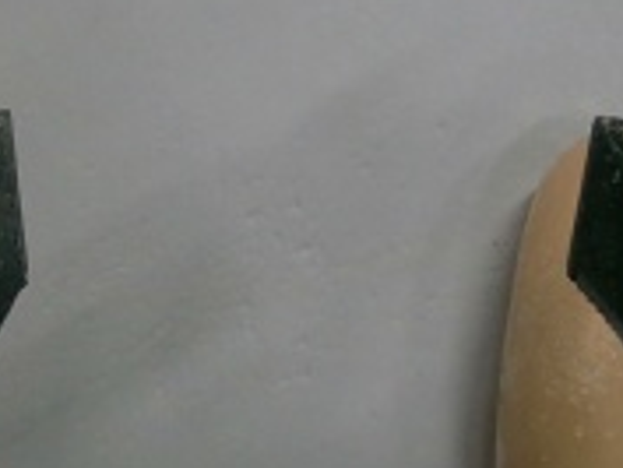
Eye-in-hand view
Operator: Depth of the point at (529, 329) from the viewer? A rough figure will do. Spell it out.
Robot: one hundred thirty-nine millimetres
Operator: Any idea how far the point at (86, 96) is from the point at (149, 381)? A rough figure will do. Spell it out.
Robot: sixty millimetres
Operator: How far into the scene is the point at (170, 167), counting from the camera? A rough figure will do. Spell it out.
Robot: one hundred fifty-five millimetres
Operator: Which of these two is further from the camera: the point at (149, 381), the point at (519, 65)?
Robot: the point at (519, 65)
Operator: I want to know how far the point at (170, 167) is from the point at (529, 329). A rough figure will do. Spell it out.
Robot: seventy-five millimetres
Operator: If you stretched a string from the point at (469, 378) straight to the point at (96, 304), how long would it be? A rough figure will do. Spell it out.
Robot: seventy-four millimetres
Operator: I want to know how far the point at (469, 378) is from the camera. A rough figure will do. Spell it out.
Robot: one hundred fifty-four millimetres
